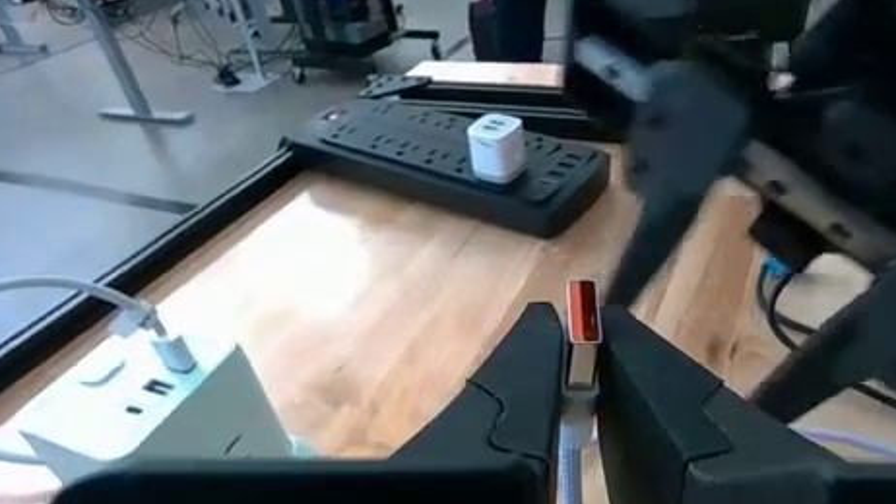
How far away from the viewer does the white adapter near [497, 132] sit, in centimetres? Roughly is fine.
Somewhere near 45cm.
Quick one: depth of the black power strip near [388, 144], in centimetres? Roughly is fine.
Estimated at 54cm.
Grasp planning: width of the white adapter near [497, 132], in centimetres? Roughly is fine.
Probably around 4cm.
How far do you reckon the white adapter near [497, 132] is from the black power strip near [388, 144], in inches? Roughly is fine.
They're about 5in apart.
